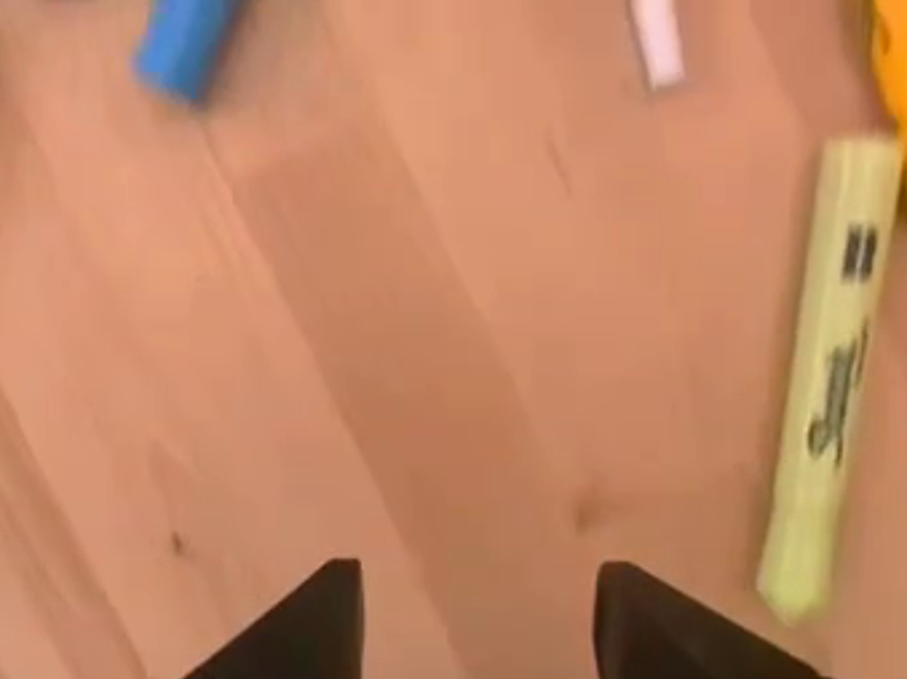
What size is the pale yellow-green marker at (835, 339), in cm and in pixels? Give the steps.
Real span ≈ 12.1 cm
Endpoints: (793, 620), (866, 134)
Apparent span = sqrt((866 - 793)^2 + (620 - 134)^2) = 491 px
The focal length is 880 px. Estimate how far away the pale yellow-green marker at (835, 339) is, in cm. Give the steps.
Distance = focal length * real span / apparent span = 880 * 12.1 / 491 = 21.7 cm
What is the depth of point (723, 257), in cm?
23.0
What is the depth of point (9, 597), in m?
0.28
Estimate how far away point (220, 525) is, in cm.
26.4
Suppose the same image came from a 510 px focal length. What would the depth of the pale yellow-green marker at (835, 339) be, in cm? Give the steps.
Distance = focal length * real span / apparent span = 510 * 12.1 / 491 = 12.6 cm
